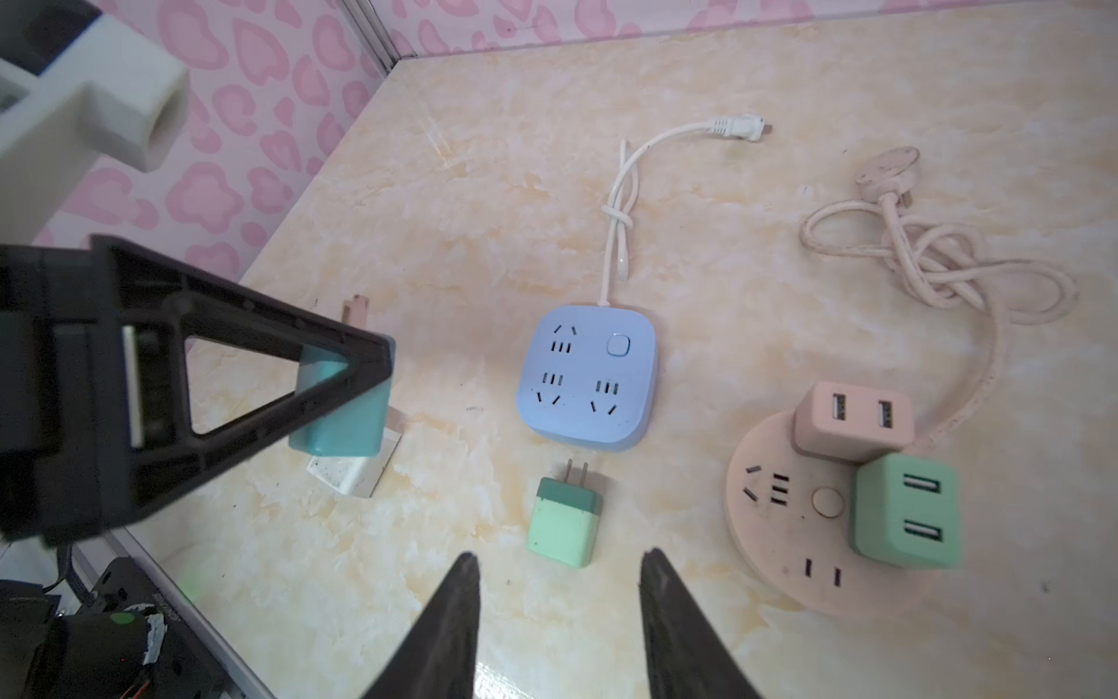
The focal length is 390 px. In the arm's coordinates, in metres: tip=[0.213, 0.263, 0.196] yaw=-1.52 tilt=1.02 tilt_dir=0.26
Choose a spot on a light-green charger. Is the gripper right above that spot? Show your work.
Light-green charger: at (565, 514)
Going straight down, the gripper lands at: (645, 582)
Error right in the picture ≈ -0.043 m
Error up in the picture ≈ 0.036 m
Picture right, in the arm's axes = (cos(yaw), sin(yaw)) = (cos(-1.52), sin(-1.52)) = (0.051, -0.999)
Picture up, in the arm's axes = (-sin(yaw), cos(yaw)) = (0.999, 0.051)
Move = error right × picture right + error up × picture up = -0.043 × (0.051, -0.999) + 0.036 × (0.999, 0.051) = (0.034, 0.045) m
New position = tip + move = (0.213, 0.263) + (0.034, 0.045) = (0.247, 0.308) m
Distance to move = √(0.034² + 0.045²) = 0.056 m
Lined up (within 0.02 m)? 0.056 ≥ 0.02, so no
